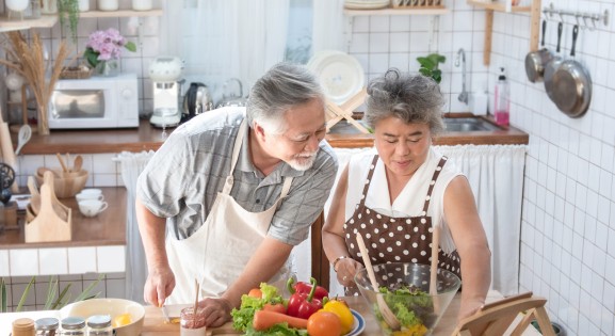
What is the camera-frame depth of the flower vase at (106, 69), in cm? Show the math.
Edge pixels: (93, 69), (119, 68)
Actual size parallel to the image plane ≈ 13.4 cm
Apparent size = √((119 - 93)² + (69 - 68)²) = 26 px
Focal length ≈ 940 px
Depth = focal length · actual size / apparent size = 940 · 13.4 / 26 = 484.5 cm
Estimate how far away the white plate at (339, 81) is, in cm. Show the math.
Edge pixels: (318, 52), (348, 100)
Actual size parallel to the image plane ≈ 29.4 cm
Apparent size = √((348 - 318)² + (100 - 52)²) = 57 px
Depth = focal length · actual size / apparent size = 940 · 29.4 / 57 = 484.8 cm
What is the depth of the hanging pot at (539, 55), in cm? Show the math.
Edge pixels: (544, 19), (533, 82)
Actual size parallel to the image plane ≈ 29.2 cm
Apparent size = √((544 - 533)² + (82 - 19)²) = 64 px
Depth = focal length · actual size / apparent size = 940 · 29.2 / 64 = 428.9 cm
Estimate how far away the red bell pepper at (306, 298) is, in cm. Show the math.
Edge pixels: (306, 283), (306, 319)
Actual size parallel to the image plane ≈ 8.4 cm
Apparent size = 319 - 283 = 36 px
Depth = focal length · actual size / apparent size = 940 · 8.4 / 36 = 219.3 cm
